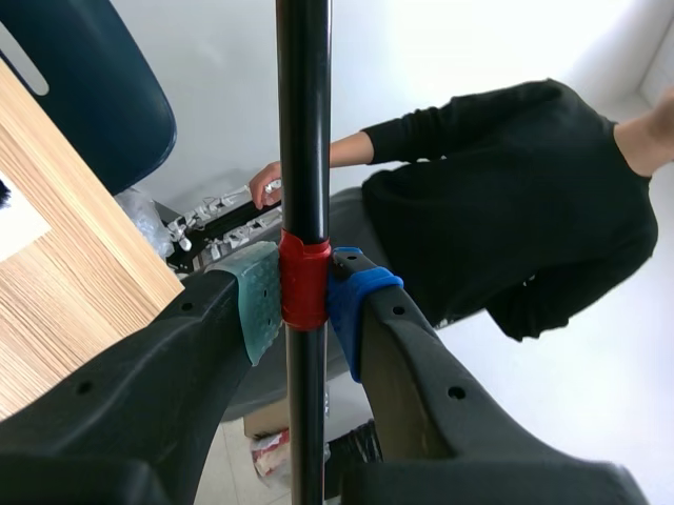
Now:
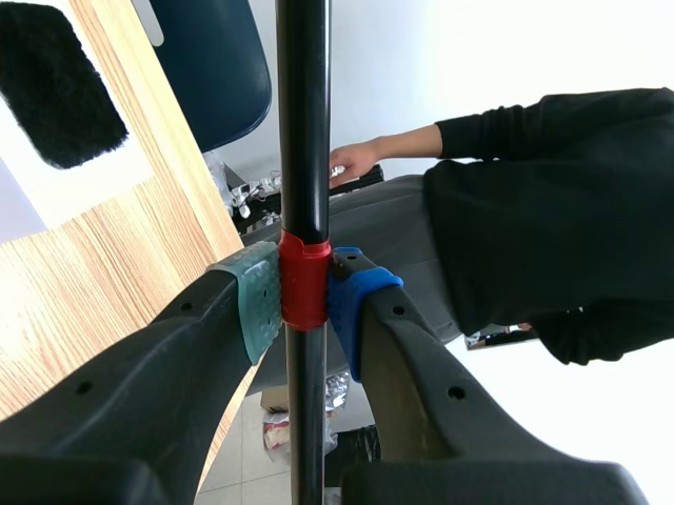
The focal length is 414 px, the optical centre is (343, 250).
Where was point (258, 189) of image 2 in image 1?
[195, 219]
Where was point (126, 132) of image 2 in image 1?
[7, 189]
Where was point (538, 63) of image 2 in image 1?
[438, 47]
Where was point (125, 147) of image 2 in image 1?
[11, 206]
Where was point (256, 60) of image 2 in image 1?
[151, 92]
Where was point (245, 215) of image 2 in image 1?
[187, 247]
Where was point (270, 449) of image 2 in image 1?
[263, 476]
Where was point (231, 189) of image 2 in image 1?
[166, 225]
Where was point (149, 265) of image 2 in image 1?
[72, 321]
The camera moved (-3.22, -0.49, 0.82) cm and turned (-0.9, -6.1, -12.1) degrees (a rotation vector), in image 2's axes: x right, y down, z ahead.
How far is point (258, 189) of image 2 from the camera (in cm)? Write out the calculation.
Match in image 1: (195, 219)
Lens distortion: small
Corrected for the turn = (195, 219) rotated by (0.9, 6.1, 12.1) degrees = (253, 189)
Shift in x = 253 - 258 = -5 px, too small to triangulate
Depth ≈ 194.5 cm
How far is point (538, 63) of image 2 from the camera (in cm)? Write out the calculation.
Match in image 1: (438, 47)
Lens distortion: small
Corrected for the turn = (438, 47) rotated by (0.9, 6.1, 12.1) degrees = (530, 62)
Shift in x = 530 - 538 = -8 px, too small to triangulate
Depth ≈ 152.1 cm
